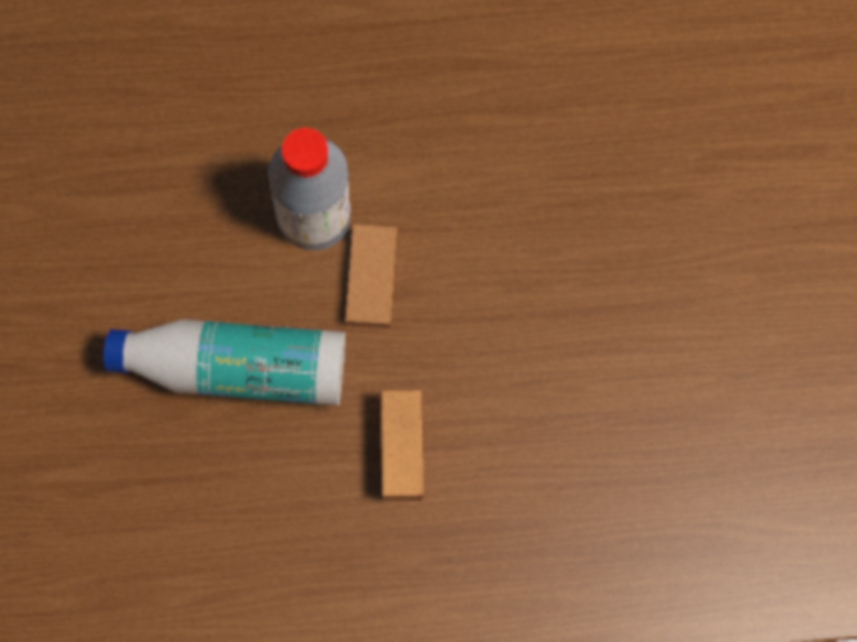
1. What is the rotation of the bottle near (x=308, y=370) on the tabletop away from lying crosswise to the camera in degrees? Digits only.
4
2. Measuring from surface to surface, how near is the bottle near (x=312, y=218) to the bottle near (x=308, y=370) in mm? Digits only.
68
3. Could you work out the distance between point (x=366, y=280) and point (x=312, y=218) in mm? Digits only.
69
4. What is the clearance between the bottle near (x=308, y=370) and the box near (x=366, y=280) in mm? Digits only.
15
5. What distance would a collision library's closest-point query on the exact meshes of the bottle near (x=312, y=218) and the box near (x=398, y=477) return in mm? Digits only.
121
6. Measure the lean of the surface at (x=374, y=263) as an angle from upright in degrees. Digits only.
90
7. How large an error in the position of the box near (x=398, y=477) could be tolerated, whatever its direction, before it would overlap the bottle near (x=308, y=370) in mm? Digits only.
29
